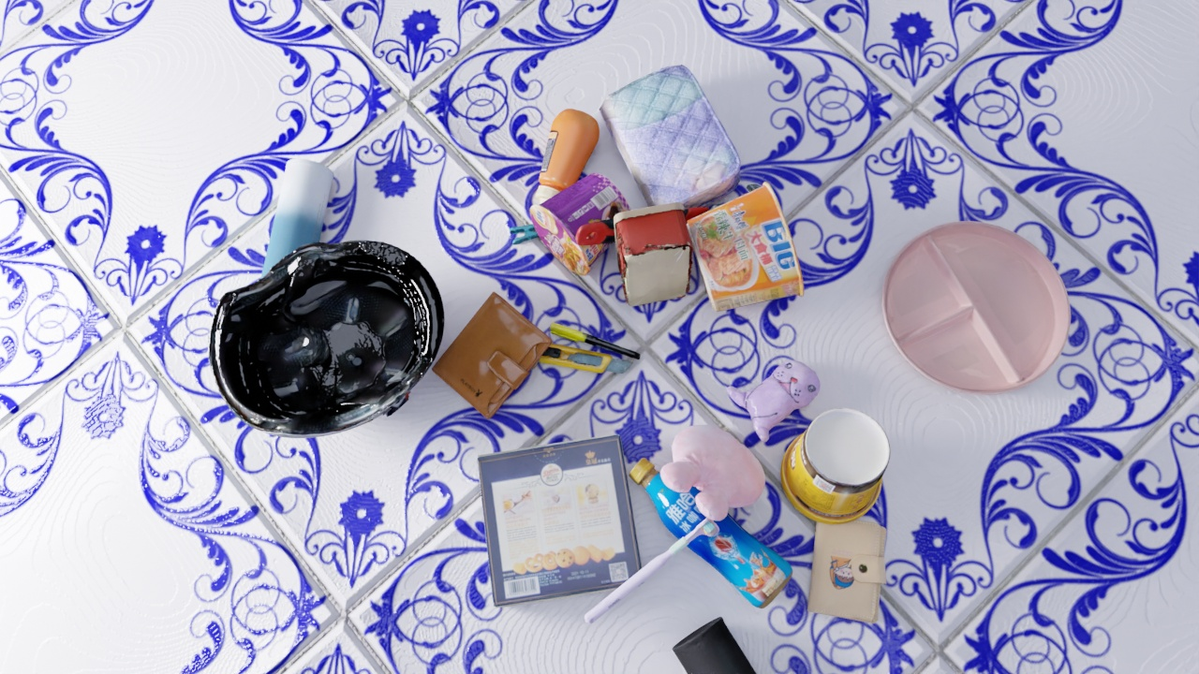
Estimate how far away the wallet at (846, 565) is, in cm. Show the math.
Opposite edges: (859, 520), (860, 621)
True size ≈ 12.0 cm
Apparent size = √((860 − 859)² + (621 − 520)²) = 101 px
Focal length ≈ 860 px
Distance = focal length × true size ÷ apparent size = 860 × 12.0 ÷ 101 = 102.2 cm
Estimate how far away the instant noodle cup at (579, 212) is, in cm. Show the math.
Opposite edges: (549, 251), (620, 191)
True size ≈ 12.1 cm
Apparent size = √((620 − 549)² + (251 − 191)²) = 93 px
Distance = focal length × true size ÷ apparent size = 860 × 12.1 ÷ 93 = 111.9 cm
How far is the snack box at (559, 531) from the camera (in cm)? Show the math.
Opposite edges: (548, 444), (571, 595)
True size ≈ 18.4 cm
Apparent size = √((571 − 548)² + (595 − 444)²) = 153 px
Distance = focal length × true size ÷ apparent size = 860 × 18.4 ÷ 153 = 103.4 cm
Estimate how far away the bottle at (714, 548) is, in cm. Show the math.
Opposite edges: (634, 464), (779, 592)
True size ≈ 22.9 cm
Apparent size = √((779 − 634)² + (592 − 464)²) = 193 px
Distance = focal length × true size ÷ apparent size = 860 × 22.9 ÷ 193 = 102.0 cm
